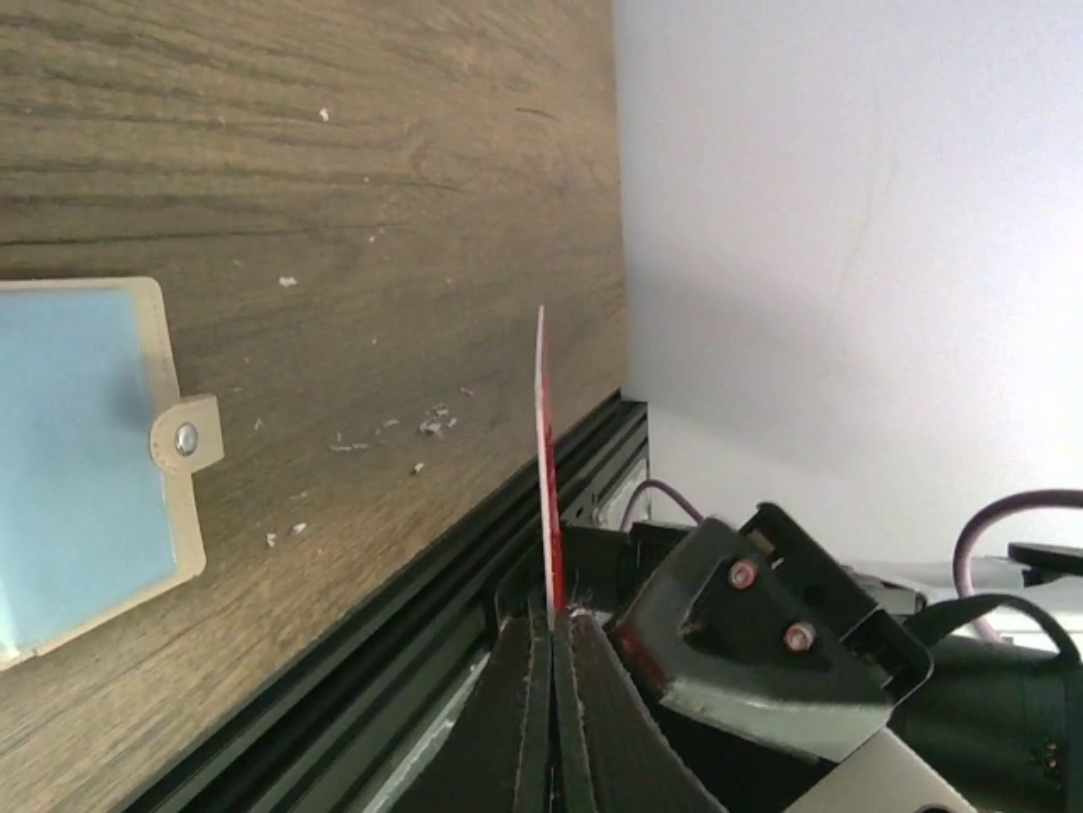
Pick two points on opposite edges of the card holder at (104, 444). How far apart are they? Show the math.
True span: about 10.5 cm
Opposite edges: (111, 280), (111, 617)
Apparent span = 617 - 280 = 337 px
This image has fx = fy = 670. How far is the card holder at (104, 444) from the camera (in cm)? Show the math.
Depth = focal length * true span / apparent span = 670 * 10.5 / 337 = 20.9 cm
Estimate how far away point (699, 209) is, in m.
0.705
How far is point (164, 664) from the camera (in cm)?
22.9
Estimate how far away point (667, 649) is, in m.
0.136
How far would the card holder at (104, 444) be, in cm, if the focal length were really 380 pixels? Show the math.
Depth = focal length * true span / apparent span = 380 * 10.5 / 337 = 11.8 cm
